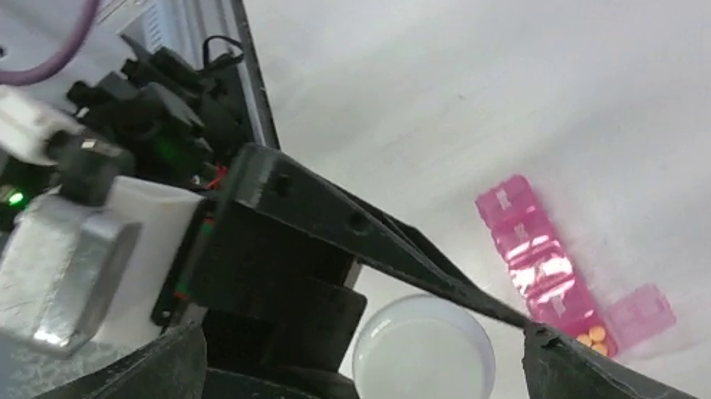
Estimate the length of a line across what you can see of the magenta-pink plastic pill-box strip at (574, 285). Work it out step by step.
Actual size ≈ 14.3 cm
Endpoints: (476, 204), (641, 341)
Size in pixels = sqrt((641 - 476)^2 + (341 - 204)^2) = 214 px
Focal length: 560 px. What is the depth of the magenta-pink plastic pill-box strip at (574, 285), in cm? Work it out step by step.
Depth = focal length * actual size / size in pixels = 560 * 14.3 / 214 = 37.4 cm
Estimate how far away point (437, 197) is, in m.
0.447
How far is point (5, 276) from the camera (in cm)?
14.3
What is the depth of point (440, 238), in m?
0.438
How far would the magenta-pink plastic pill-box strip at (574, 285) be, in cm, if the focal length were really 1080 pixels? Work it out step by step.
Depth = focal length * actual size / size in pixels = 1080 * 14.3 / 214 = 72.2 cm
